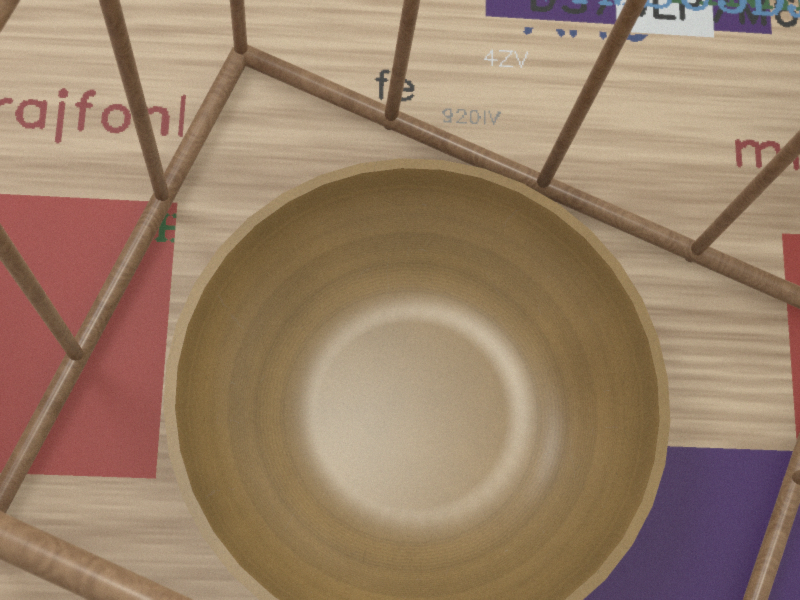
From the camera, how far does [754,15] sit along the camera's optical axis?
409 mm

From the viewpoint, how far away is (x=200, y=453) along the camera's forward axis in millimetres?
331

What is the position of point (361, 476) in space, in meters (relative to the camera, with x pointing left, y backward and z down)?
(0.011, -0.350, 0.050)

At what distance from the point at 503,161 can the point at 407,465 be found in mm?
97

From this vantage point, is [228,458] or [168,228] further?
[168,228]

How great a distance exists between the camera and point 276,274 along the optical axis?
0.354 meters

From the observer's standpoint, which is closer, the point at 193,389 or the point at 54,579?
the point at 54,579

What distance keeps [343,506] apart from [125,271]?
9.2 centimetres

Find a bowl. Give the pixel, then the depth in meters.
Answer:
(416,393), 0.358 meters

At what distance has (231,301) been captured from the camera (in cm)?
34.5

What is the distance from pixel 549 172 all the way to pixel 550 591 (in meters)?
0.121

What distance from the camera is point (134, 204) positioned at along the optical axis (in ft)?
1.220

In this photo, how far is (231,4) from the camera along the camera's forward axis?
0.354 m

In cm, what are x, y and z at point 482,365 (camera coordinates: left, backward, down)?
(-2.4, -36.3, 1.9)

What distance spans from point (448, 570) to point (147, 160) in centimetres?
13.9

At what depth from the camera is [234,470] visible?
1.109 feet

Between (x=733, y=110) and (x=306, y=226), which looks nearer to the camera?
(x=306, y=226)

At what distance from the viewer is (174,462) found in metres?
0.321
